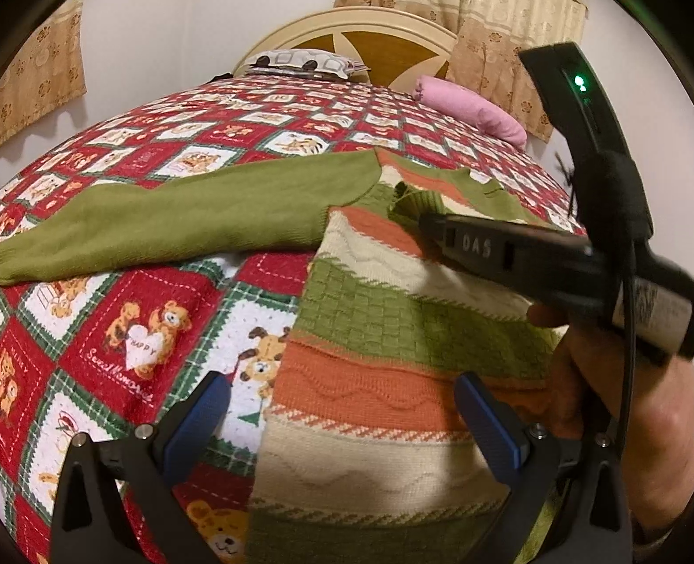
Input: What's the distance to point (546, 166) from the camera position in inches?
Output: 54.8 in or so.
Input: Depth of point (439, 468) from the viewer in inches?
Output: That's 3.4 in.
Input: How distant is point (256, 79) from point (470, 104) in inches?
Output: ~36.3 in
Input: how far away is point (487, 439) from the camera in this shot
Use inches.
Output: Depth: 2.8 in.
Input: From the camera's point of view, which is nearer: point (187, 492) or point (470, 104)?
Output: Point (187, 492) sits closer.
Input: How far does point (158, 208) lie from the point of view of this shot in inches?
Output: It's 6.3 in away.
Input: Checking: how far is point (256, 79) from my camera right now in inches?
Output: Close to 34.4 in.
